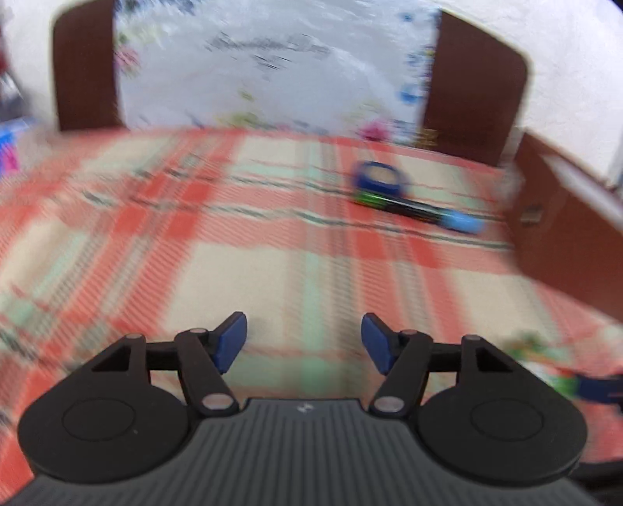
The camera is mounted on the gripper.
Looking from the camera, how much further away is the spot at pixel [236, 26] than the light blue cap near [463, 222] (centimetres)? -> approximately 4.7 cm
How far off is the spot at pixel [451, 197] from the spot at pixel [435, 292] (centimetres)? -> approximately 16.3 cm
Measure how much further back the spot at pixel [407, 15] is relative to the spot at pixel [519, 303]. (in centimetres) -> approximately 8.8 cm
